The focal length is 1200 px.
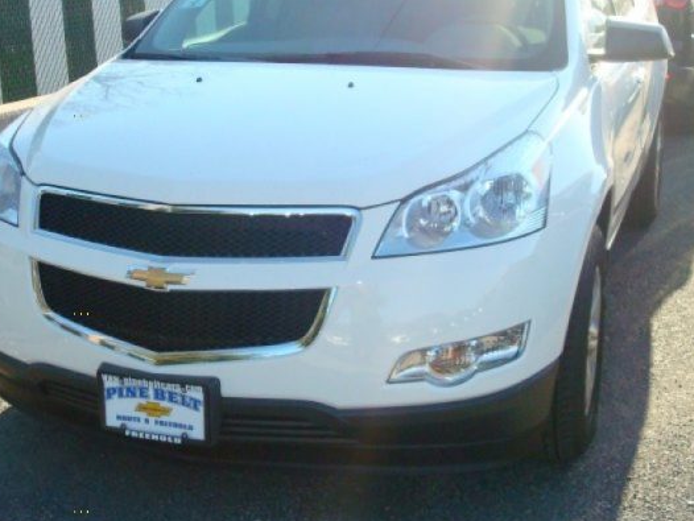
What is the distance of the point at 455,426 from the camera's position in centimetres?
348

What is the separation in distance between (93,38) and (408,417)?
718 cm

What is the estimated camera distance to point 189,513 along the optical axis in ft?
12.7

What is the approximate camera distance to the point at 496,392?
11.4ft

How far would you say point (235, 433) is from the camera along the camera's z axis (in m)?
3.50

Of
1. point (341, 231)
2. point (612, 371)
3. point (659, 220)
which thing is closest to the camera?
point (341, 231)

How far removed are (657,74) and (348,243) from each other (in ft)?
13.2

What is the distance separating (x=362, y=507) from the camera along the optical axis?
3.91 m

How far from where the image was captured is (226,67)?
4524mm

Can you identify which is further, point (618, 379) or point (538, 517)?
point (618, 379)

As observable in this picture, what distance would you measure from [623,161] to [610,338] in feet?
2.69

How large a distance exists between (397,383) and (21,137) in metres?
1.63

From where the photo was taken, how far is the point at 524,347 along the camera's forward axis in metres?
3.52

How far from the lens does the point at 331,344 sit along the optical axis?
132 inches

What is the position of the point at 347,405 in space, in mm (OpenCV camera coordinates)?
(2, 411, 3400)

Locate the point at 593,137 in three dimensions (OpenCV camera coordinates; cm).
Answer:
(88, -44, 427)

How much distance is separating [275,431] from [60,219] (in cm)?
94

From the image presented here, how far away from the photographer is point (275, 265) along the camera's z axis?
337 centimetres

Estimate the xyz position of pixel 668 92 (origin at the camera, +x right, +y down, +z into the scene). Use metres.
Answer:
(2.71, -1.41, 10.11)

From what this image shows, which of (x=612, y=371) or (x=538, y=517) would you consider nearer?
(x=538, y=517)

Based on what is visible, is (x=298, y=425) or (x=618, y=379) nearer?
(x=298, y=425)

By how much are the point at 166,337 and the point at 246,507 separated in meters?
0.75

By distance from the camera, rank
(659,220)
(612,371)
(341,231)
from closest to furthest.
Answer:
(341,231) < (612,371) < (659,220)
